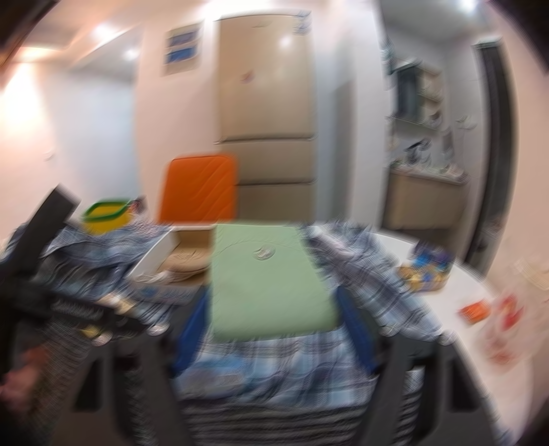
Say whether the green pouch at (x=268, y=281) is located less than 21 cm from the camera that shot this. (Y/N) Y
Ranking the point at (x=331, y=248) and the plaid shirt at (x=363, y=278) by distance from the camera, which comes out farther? the point at (x=331, y=248)
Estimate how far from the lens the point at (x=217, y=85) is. approximately 90.4 cm
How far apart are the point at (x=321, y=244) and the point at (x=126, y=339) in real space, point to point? approximately 37.4 cm
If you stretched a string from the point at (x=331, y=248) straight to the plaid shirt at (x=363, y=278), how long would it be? approximately 9.6 cm
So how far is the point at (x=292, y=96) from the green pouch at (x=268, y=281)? approximately 110.4 cm
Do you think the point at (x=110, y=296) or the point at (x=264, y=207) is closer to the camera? the point at (x=110, y=296)
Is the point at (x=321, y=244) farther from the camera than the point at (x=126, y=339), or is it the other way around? the point at (x=321, y=244)
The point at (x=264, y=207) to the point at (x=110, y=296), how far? approximately 100.4 cm
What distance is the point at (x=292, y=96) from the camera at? approximately 94.1 cm
